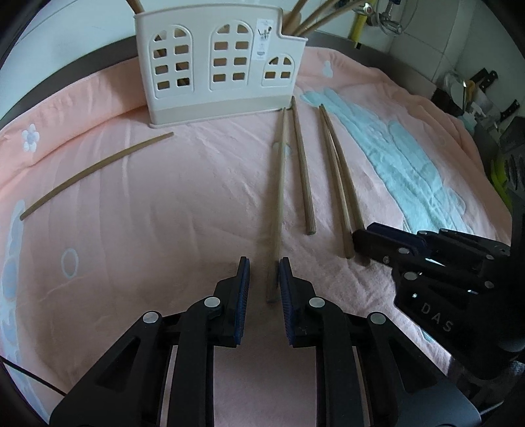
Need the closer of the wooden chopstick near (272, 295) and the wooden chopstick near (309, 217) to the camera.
the wooden chopstick near (272, 295)
